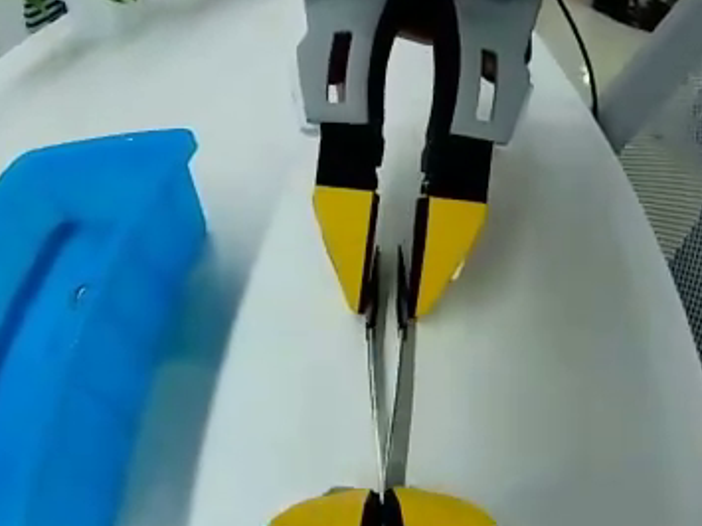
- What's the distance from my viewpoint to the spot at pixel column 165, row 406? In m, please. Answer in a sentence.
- The spot at pixel column 165, row 406 lies at roughly 0.138 m from the camera.
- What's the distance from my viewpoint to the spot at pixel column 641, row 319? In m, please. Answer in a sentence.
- The spot at pixel column 641, row 319 lies at roughly 0.155 m from the camera.
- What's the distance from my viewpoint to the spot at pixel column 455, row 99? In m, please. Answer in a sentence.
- The spot at pixel column 455, row 99 lies at roughly 0.133 m from the camera.
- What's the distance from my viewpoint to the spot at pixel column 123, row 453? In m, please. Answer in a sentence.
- The spot at pixel column 123, row 453 lies at roughly 0.120 m from the camera.
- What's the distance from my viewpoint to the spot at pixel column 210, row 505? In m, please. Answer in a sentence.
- The spot at pixel column 210, row 505 lies at roughly 0.114 m from the camera.
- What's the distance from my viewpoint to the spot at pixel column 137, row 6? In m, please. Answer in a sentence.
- The spot at pixel column 137, row 6 lies at roughly 0.492 m from the camera.
